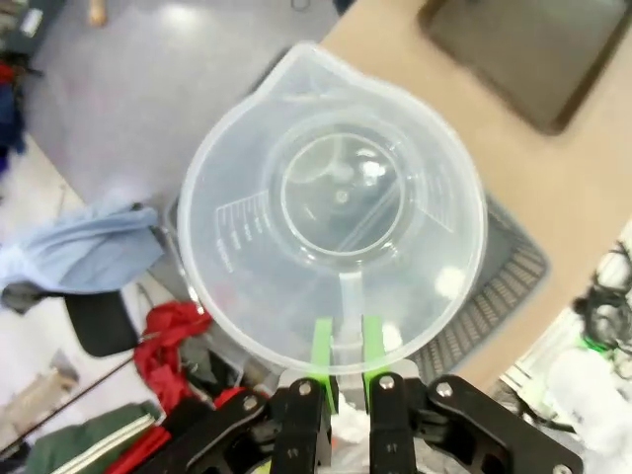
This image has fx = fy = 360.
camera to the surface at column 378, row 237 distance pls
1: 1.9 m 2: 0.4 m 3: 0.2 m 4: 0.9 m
3: 0.2 m
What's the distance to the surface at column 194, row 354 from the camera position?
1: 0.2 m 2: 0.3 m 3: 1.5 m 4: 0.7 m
3: 1.5 m
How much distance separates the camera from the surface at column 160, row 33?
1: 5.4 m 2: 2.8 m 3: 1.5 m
3: 1.5 m
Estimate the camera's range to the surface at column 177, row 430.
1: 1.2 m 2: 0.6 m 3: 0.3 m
1: 1.2 m
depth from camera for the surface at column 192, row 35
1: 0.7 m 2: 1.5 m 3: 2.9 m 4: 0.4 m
2: 1.5 m
